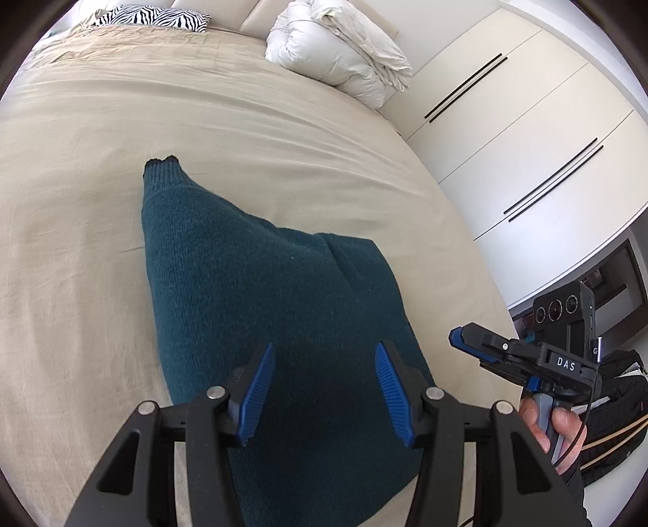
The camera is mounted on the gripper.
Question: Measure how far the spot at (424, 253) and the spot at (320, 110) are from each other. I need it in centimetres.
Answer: 48.5

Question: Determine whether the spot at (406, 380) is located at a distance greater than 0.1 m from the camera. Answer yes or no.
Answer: No.

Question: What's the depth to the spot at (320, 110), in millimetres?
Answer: 582

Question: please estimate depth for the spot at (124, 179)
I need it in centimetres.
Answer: 16.1

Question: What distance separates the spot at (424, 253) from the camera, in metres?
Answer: 0.483

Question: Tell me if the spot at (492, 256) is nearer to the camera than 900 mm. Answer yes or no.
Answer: No.

